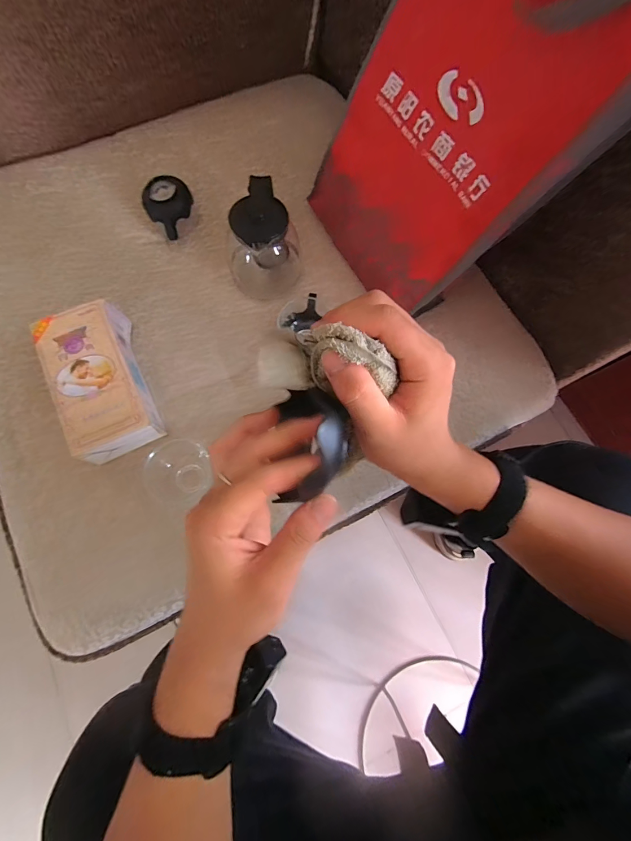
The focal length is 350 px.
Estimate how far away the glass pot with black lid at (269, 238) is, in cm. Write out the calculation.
Opposite edges: (261, 175), (267, 301)
True size ≈ 18.1 cm
Size in the image = sqrt((267 - 261)^2 + (301 - 175)^2) = 126 px
Distance = focal length * true size / size in the image = 350 * 18.1 / 126 = 50.3 cm
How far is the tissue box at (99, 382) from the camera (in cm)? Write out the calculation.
Opposite edges: (74, 307), (122, 456)
True size ≈ 20.6 cm
Size in the image = sqrt((122 - 74)^2 + (456 - 307)^2) = 157 px
Distance = focal length * true size / size in the image = 350 * 20.6 / 157 = 45.9 cm
